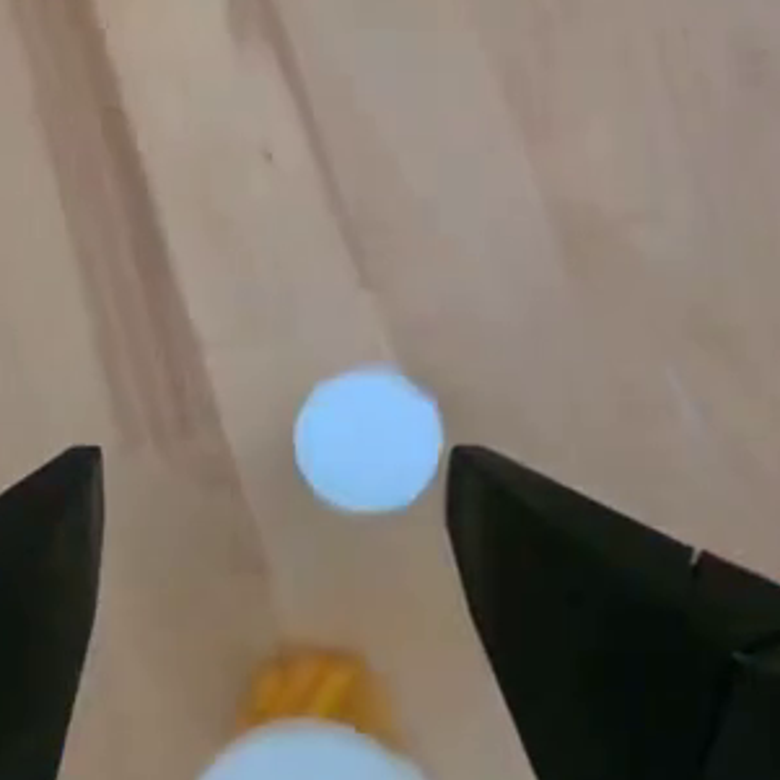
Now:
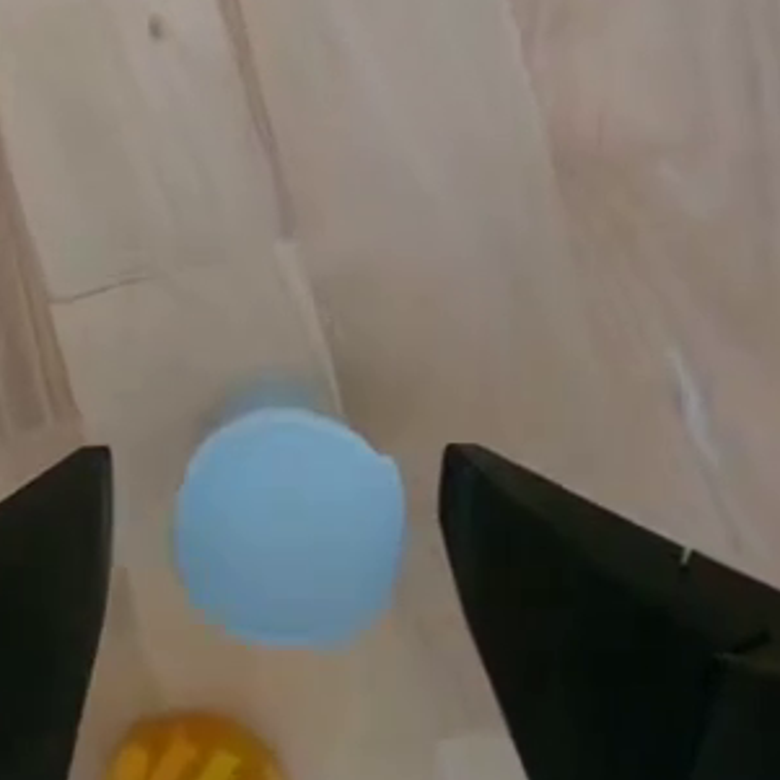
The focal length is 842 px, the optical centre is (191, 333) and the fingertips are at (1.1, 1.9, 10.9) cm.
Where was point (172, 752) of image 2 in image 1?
[298, 671]
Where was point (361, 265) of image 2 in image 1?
[424, 310]
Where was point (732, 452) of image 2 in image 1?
[720, 438]
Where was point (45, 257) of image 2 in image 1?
[195, 317]
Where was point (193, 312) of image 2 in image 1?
[300, 349]
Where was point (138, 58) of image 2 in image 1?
[255, 175]
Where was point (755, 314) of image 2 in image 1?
[723, 333]
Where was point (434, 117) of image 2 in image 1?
[465, 203]
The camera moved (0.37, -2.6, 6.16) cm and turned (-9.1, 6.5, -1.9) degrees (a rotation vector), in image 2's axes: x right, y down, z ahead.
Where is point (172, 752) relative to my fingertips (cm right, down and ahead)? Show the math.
Match in image 1: (298, 671)
Lens distortion: small
Without the rotation = (298, 671) rotated by (9.1, -6.5, 1.9) degrees = (190, 524)
Shift in y = 524 - 752 = -228 px
Pixels from centre = 524 - 333 = 191 px
Depth = (focal length × move down - pixels from centre × move ahead) / shift = (842 × (-2.6) - 191 × 6.16) / (-228) = (-2189.2 - 1176.56) / (-228) = -3365.76 / (-228) = 14.8 cm
Right of the camera = (x - centre x) × depth / focal length = (172 - 191) × 14.8 / 842 = -0.3 cm
Down from the camera = (y - centre y) × depth / focal length = (752 - 333) × 14.8 / 842 = 7.4 cm
From the fingertips = (right, down, depth) - fingertips = (-0.3, 7.4, 14.8) - (1.1, 1.9, 10.9) = (-1.4, 5.5, 3.9) cm
Would closing now pinch that exact spot? no
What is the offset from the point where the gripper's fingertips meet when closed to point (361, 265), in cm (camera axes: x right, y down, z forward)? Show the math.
Match in image 1: (424, 310)
Lens distortion: small
Without the rotation = (424, 310) rotated by (9.1, -6.5, 1.9) degrees = (329, 183)
Shift in y = 183 - 265 = -82 px
Pixels from centre = 183 - 333 = -150 px
Depth = (focal length × move down - pixels from centre × move ahead) / shift = (842 × (-2.6) - (-150) × 6.16) / (-82) = (-2189.2 - (-924)) / (-82) = -1265.2 / (-82) = 15.4 cm
Right of the camera = (x - centre x) × depth / focal length = (361 - 191) × 15.4 / 842 = 3.1 cm
Down from the camera = (y - centre y) × depth / focal length = (265 - 333) × 15.4 / 842 = -1.2 cm
From the fingertips = (right, down, depth) - fingertips = (3.1, -1.2, 15.4) - (1.1, 1.9, 10.9) = (2.0, -3.1, 4.5) cm
Would closing now pinch that exact spot? no
